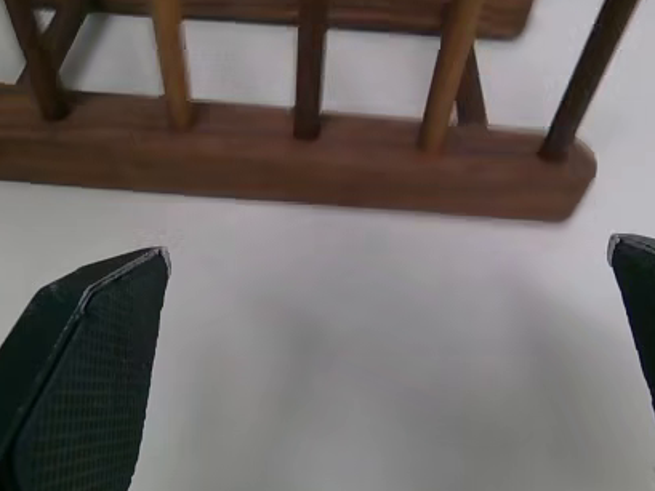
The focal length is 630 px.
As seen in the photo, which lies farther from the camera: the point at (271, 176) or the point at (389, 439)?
The point at (271, 176)
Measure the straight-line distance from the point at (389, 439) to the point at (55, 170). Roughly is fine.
12cm
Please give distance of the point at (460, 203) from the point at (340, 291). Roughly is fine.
5cm
